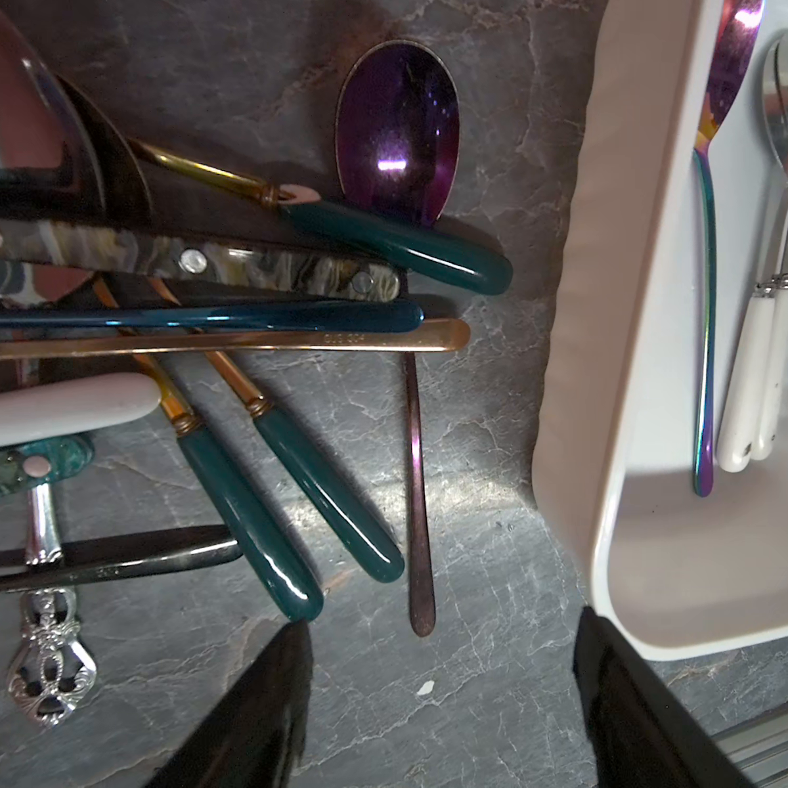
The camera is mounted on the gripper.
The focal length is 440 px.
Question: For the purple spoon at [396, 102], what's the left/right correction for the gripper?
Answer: Left by 0.014 meters.

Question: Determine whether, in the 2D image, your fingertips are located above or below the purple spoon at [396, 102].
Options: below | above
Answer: below

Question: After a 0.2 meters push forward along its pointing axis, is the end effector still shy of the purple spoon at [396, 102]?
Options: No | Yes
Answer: No

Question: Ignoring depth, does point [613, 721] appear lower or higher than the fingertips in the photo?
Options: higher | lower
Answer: lower

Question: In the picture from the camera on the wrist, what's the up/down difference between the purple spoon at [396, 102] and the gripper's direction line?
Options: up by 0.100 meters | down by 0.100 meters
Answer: up by 0.100 meters

